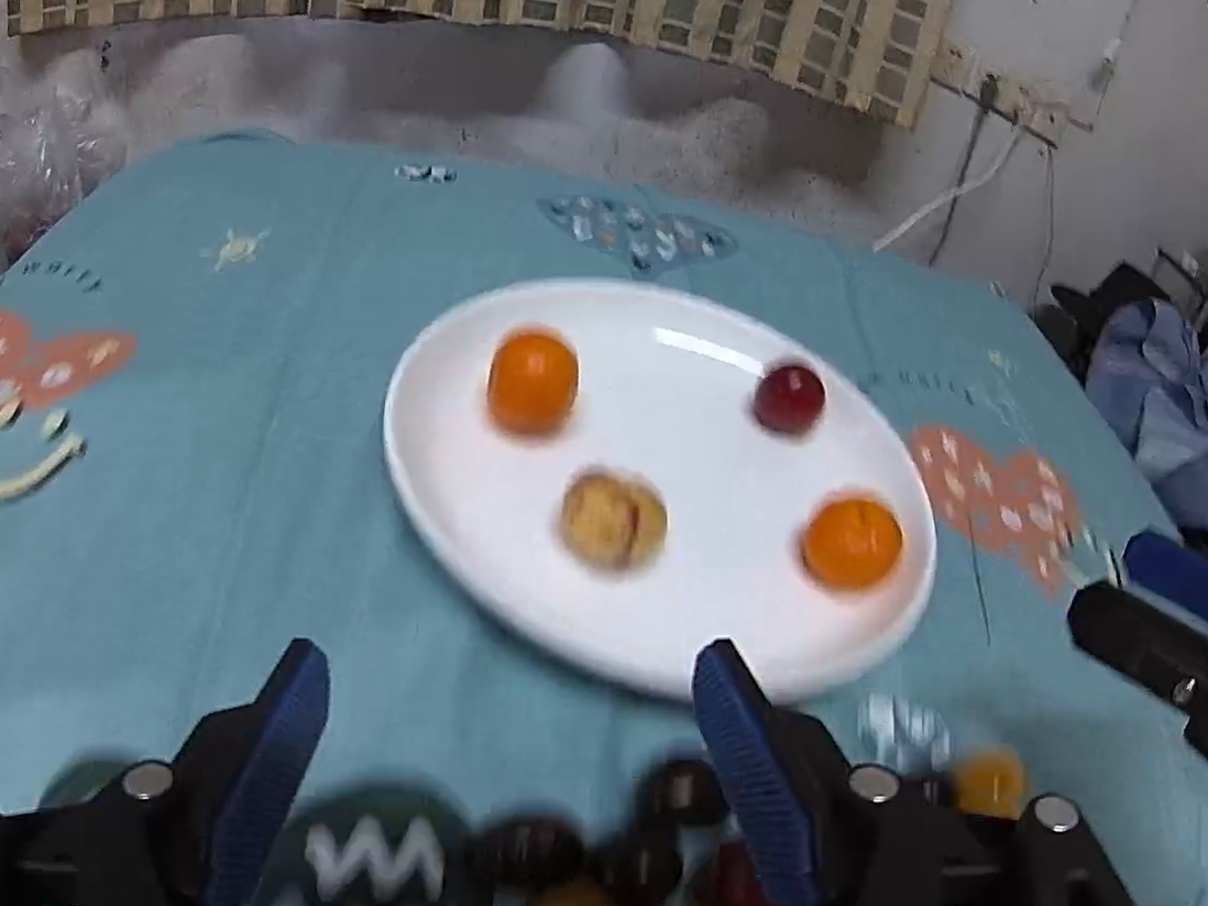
> With the camera turning rightward, would whatever is at the centre of the current view leave the shot earlier or later than the dark red plum?
earlier
> Would the centre of the photo get closer to the dark red plum if the dark red plum were nudged slightly rightward?
no
